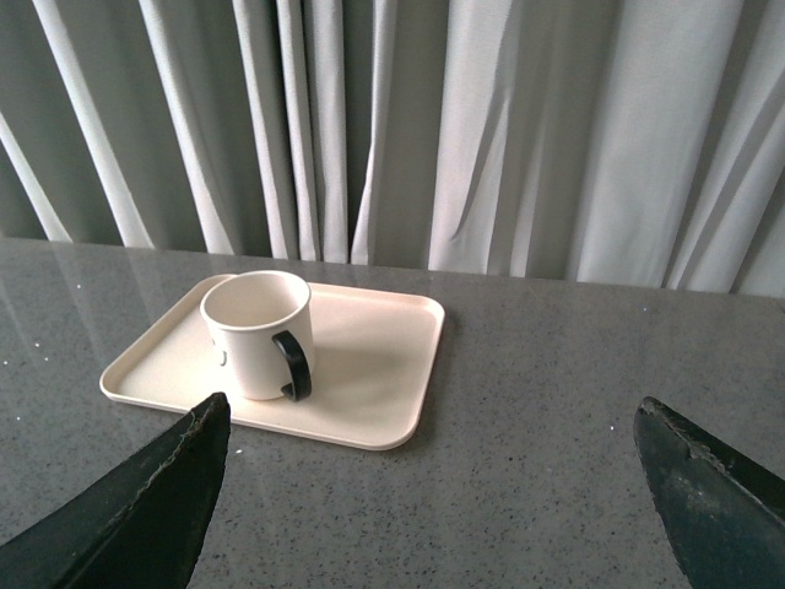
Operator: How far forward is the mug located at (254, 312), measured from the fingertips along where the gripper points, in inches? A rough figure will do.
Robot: 12 inches along the approach axis.
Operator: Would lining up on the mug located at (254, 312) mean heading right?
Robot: no
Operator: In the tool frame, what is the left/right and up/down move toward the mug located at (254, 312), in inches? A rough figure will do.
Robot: The gripper should go 5 inches left and 7 inches down.
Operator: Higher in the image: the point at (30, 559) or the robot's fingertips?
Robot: In the image, the robot's fingertips appear higher than the point at (30, 559).
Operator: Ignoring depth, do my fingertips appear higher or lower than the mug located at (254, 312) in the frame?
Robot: The fingertips are lower in the frame.
